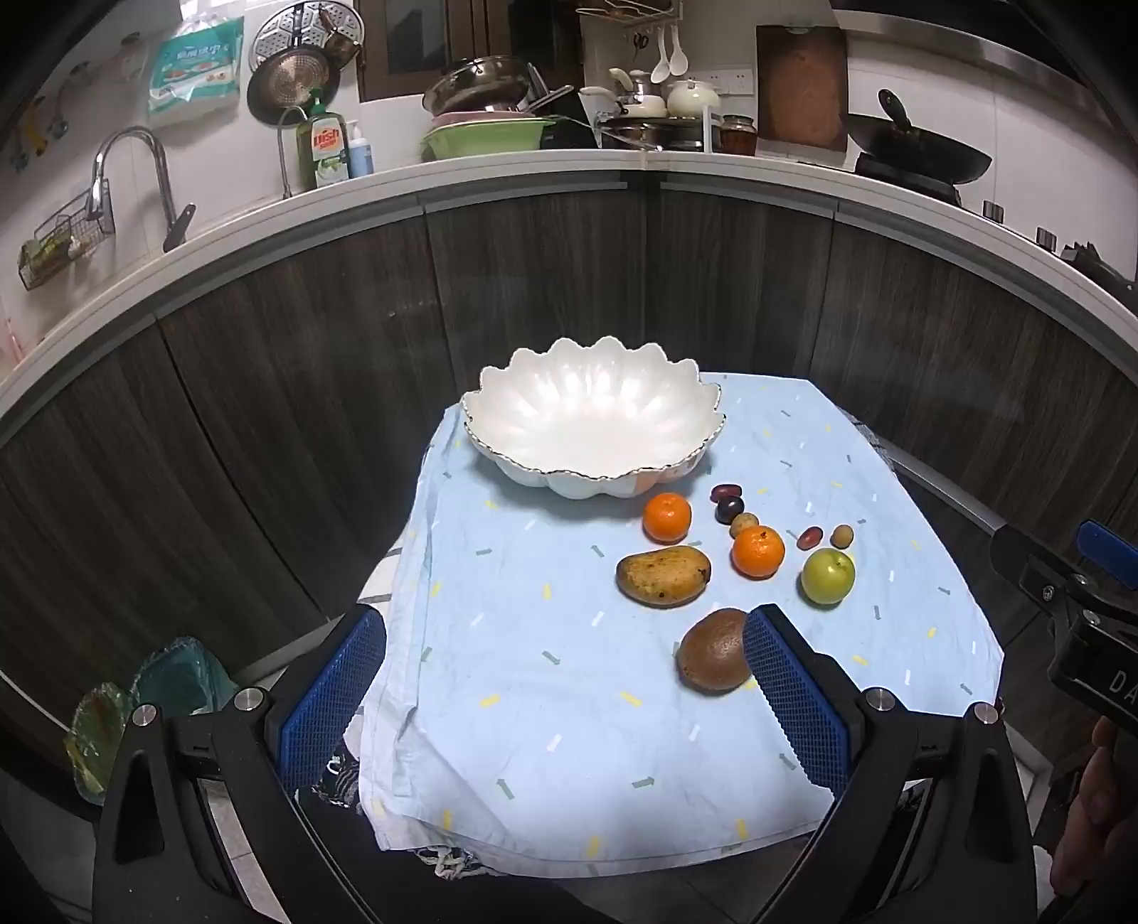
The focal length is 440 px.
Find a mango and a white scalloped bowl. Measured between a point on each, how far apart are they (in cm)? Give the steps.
Mango: pixel (662, 576), depth ~ 32.7 cm
White scalloped bowl: pixel (594, 427), depth ~ 52.7 cm
Difference across the image ~ 14.5 cm
Depth difference = 52.7 - 32.7 = 20.0 cm
Total distance = sqrt(difference across the image**2 + depth difference**2) = sqrt(14.5**2 + 20.0**2) = 24.7 cm
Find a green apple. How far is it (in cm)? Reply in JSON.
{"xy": [827, 576], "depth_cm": 30.1}
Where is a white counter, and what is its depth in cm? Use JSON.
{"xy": [496, 165], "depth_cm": 50.3}
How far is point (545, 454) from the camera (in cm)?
48.8
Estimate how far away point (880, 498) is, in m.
0.401
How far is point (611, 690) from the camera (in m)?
0.286
